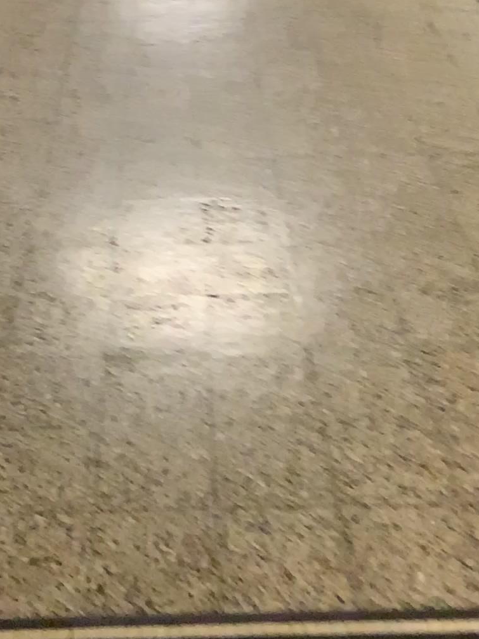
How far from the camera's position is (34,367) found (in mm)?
1938

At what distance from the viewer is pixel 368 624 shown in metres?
1.51

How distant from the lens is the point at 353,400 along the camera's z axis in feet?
6.20

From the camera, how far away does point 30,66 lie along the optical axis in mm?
3071

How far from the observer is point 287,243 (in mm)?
2301

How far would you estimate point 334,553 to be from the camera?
5.28ft

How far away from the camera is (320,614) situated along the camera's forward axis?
4.98ft

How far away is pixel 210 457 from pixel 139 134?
4.07 feet

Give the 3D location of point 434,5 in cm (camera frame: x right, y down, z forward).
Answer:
(68, -110, 353)

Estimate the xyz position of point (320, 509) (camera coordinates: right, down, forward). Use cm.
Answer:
(13, 31, 168)

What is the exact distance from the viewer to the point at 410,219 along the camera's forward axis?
2.39m

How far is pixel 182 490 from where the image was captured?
170 cm

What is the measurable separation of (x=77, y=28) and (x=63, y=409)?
6.17 feet

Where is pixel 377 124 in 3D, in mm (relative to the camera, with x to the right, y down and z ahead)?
(380, -539, 2785)
